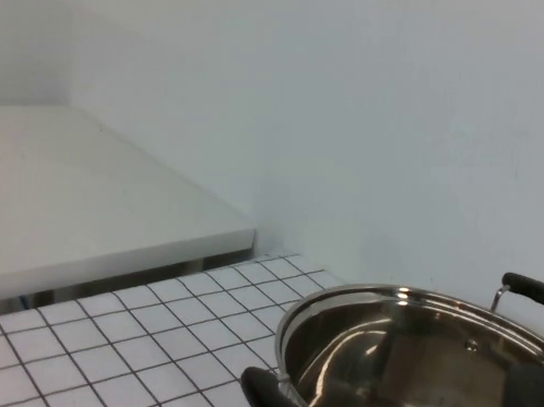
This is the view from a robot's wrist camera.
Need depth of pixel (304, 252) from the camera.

84 centimetres.

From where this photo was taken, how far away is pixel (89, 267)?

77 centimetres.

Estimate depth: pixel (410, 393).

50 centimetres.

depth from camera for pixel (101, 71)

120 centimetres.

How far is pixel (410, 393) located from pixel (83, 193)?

58 centimetres.

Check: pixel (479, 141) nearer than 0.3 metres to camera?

No.

